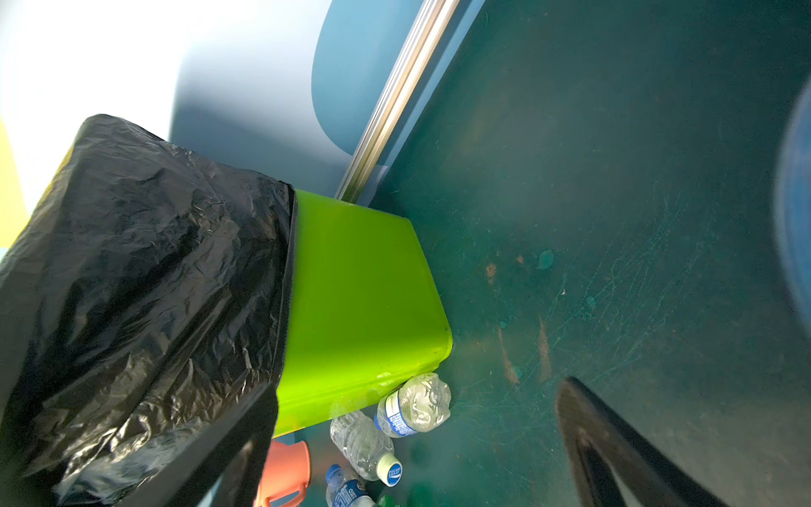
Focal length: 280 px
gap fingertips the blue label: 320 mm
L/R of the white cap w.r.t. gripper: Left
jaw tip to the lime-green bin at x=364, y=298 distance: 238 mm
the white cap along-axis offset from the gripper tips: 153 mm
